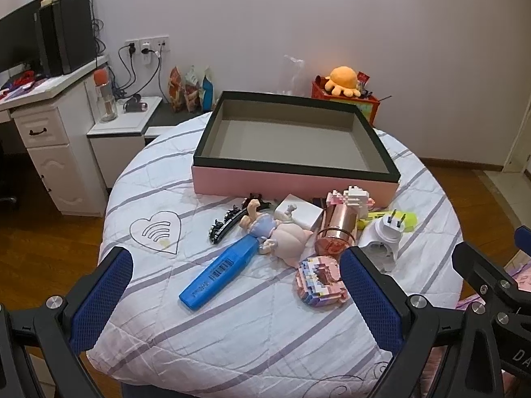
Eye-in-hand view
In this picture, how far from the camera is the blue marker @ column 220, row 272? 0.233 meters.
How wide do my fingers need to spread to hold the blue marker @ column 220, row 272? 0.026 meters.
